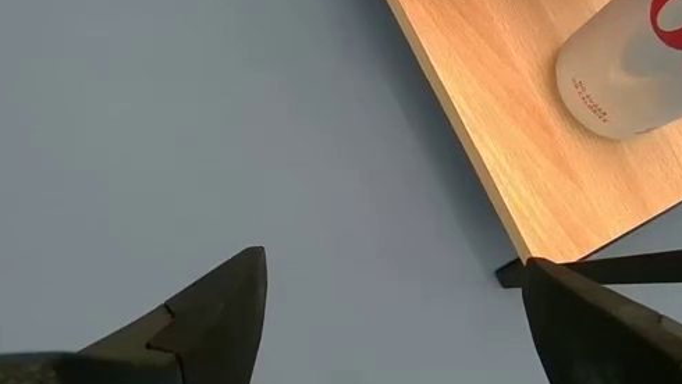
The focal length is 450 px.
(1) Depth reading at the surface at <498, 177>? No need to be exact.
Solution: Its depth is about 23 cm.
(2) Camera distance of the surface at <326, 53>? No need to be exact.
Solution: About 27 cm from the camera.
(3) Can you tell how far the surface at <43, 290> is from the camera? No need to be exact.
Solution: It's 22 cm away.
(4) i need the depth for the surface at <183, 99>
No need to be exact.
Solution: Its depth is about 25 cm.
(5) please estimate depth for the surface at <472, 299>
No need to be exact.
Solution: The depth is 24 cm.
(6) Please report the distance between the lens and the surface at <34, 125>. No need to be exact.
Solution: The depth is 24 cm.
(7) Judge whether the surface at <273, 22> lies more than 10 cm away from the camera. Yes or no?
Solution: Yes
